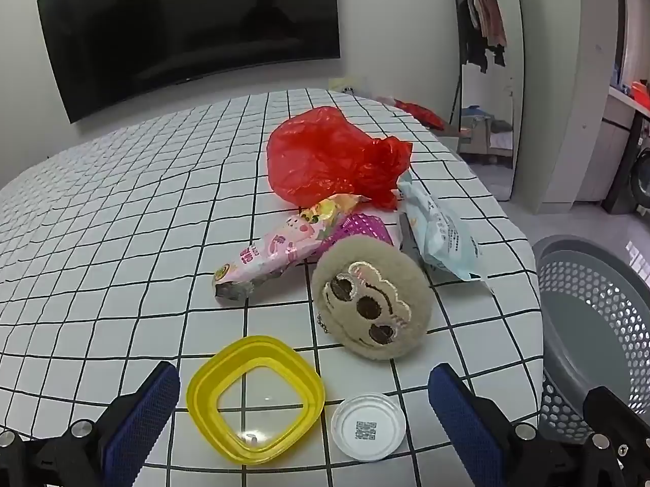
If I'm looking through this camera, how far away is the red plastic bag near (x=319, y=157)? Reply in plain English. It's roughly 0.266 metres from the lens.
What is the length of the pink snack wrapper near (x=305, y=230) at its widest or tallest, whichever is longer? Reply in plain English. I'd say 0.118 metres.
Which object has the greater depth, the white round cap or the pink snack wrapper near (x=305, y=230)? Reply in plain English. The farther one is the pink snack wrapper.
